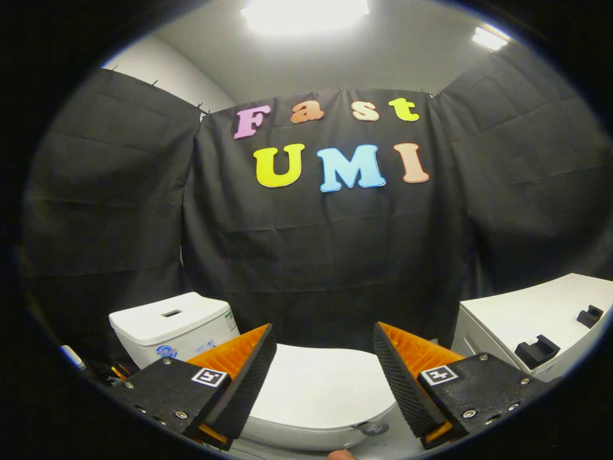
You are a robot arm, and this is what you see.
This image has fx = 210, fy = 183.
Q: Find the white tank. Give the pixel, then the depth in cm.
A: [170, 322], 35.9 cm
Q: Estimate how far from the lens the toilet lid is.
A: 29.7 cm
Q: Checking: how far is pixel [317, 235] from my camera right now?
A: 108.1 cm
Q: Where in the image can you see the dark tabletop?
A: I can't spot any dark tabletop.
